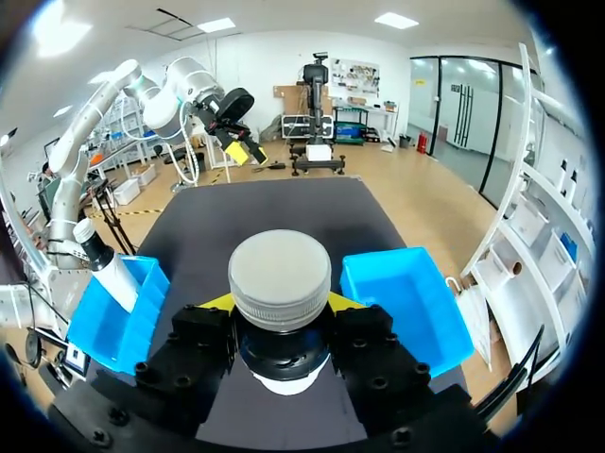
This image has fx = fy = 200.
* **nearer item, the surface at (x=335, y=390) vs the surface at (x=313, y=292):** the surface at (x=313, y=292)
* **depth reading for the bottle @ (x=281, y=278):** 6.4 cm
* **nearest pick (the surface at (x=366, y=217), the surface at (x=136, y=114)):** the surface at (x=366, y=217)
